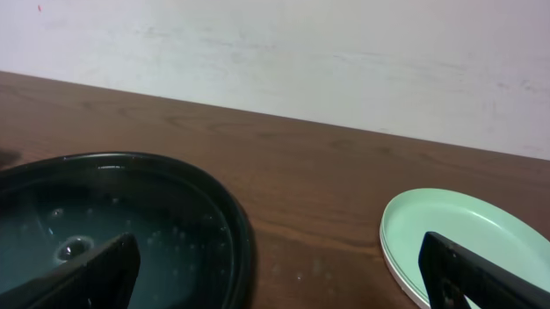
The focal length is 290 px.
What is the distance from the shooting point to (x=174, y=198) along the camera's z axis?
35.8 cm

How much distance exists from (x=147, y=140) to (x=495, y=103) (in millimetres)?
624

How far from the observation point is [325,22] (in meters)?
0.507

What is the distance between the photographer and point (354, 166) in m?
0.466

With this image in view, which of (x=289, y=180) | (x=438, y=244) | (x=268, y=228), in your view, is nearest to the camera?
(x=438, y=244)

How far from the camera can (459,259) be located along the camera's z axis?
0.076 m

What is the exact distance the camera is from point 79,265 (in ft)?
0.229

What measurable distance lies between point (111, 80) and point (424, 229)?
70.4 cm

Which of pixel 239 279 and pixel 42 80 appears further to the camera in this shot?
pixel 42 80

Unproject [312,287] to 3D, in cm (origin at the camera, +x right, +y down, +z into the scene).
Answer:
(3.6, 12.7, 27.1)

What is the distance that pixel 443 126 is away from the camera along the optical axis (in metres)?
0.552

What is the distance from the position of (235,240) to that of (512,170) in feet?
1.639

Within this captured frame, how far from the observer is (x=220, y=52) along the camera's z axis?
0.575m

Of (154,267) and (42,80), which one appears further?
(42,80)

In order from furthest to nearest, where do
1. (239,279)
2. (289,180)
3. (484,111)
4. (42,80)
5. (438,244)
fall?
(42,80), (484,111), (289,180), (239,279), (438,244)

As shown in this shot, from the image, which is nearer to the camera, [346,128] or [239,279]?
[239,279]

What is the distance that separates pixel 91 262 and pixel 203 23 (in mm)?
567

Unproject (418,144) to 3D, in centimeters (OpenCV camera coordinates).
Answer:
(28.0, -2.0, 55.5)

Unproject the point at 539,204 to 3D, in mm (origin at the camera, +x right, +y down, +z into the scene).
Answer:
(388, 74, 416)

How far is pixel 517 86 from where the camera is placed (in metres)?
0.492

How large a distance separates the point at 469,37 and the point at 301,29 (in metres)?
0.283

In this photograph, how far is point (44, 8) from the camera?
0.616m

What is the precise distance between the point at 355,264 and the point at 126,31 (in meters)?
0.626
